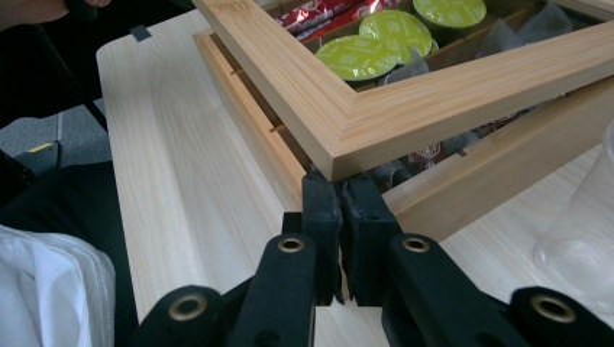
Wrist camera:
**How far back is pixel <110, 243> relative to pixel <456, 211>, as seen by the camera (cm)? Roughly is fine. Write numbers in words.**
Fourteen centimetres.

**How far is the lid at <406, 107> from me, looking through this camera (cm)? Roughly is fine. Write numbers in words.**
Eleven centimetres.

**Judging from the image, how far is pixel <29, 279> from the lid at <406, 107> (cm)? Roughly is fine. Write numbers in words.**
Thirty-five centimetres.

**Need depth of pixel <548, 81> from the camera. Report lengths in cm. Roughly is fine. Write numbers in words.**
Twelve centimetres.

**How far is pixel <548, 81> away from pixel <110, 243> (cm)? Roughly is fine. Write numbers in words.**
Thirty-seven centimetres.

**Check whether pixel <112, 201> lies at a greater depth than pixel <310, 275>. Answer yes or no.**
Yes.

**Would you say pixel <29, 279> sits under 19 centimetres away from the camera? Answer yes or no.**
No.

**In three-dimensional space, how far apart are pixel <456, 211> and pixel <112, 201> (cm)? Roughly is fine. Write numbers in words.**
Thirty-four centimetres.

